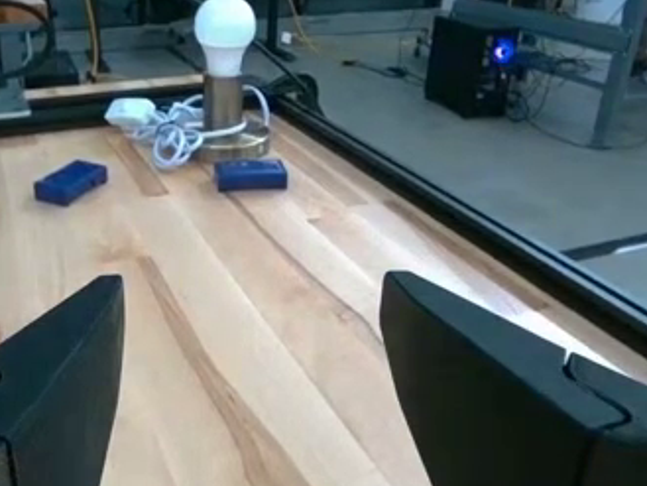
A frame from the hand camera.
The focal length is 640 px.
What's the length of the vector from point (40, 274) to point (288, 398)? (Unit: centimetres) 19.8 cm
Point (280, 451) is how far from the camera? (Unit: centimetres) 30.7 cm
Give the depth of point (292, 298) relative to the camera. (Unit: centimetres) 42.3 cm
